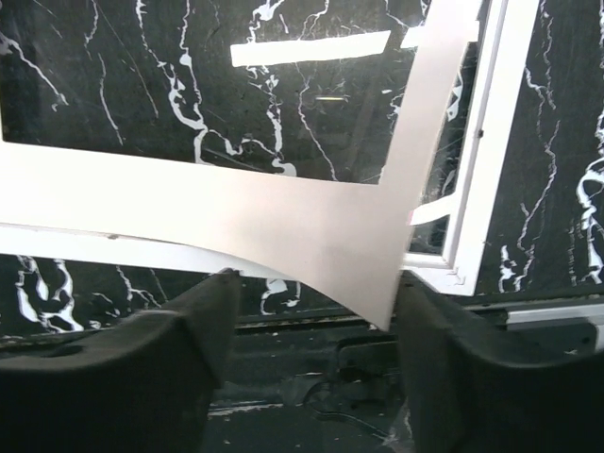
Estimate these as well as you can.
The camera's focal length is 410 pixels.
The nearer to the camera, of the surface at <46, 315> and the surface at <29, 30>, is the surface at <29, 30>.
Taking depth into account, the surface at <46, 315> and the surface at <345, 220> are 22.7 centimetres apart.
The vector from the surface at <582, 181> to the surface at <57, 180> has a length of 34.4 centimetres.
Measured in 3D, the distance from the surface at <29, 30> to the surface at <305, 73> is 16.4 centimetres.
